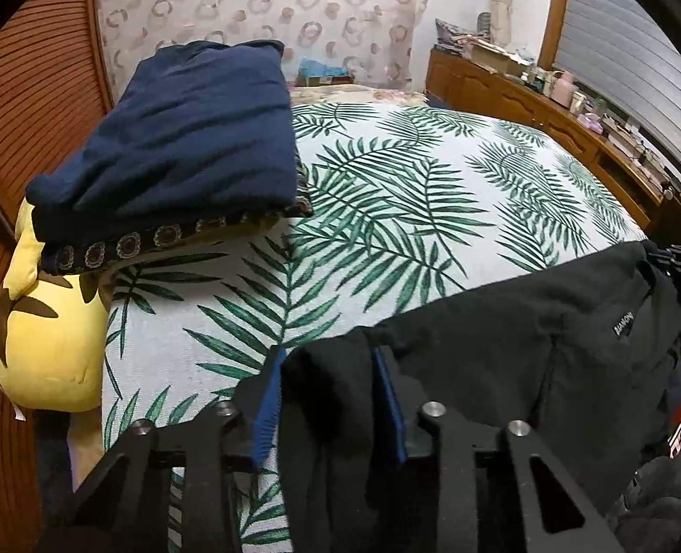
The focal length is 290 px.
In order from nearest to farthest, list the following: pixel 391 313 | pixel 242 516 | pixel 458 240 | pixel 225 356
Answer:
pixel 242 516 → pixel 225 356 → pixel 391 313 → pixel 458 240

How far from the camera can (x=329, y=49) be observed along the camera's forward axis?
59.16 inches

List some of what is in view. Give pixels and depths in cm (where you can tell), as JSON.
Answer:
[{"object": "folded navy garment", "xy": [182, 129], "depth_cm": 12.5}, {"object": "black garment", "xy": [501, 340], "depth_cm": 12.7}, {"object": "yellow plush toy", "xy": [50, 340]}]

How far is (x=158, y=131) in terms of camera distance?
4.92 inches

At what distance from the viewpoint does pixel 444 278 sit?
16.0cm

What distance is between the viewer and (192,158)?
11.5cm

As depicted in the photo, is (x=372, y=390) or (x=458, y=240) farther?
(x=458, y=240)

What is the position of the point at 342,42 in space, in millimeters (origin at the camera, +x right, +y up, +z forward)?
(29, 1564, 1481)

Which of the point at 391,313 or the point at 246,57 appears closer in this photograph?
the point at 391,313

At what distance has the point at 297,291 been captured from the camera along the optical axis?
5.78 inches

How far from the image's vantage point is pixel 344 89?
3.712 ft

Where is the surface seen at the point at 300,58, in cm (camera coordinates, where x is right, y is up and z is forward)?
(-24.6, 143.2, 150.4)

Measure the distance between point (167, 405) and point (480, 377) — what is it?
0.141m

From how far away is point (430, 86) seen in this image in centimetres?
184.5

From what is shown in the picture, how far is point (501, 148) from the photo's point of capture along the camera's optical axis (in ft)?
1.015

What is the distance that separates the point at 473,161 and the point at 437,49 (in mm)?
2161

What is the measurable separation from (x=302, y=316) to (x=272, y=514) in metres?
0.092

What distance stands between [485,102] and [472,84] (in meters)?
0.172
